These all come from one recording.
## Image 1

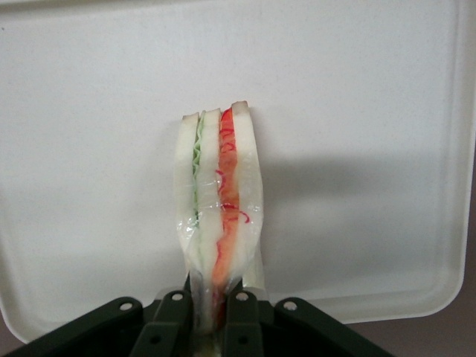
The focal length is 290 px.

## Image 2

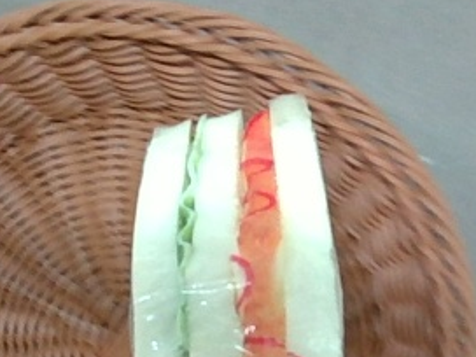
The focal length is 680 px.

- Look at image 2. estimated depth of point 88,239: 32.1 cm
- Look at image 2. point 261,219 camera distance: 16.0 cm
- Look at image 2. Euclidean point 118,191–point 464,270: 15.8 cm
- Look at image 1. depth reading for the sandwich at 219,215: 14.0 cm
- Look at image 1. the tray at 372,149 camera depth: 21.8 cm
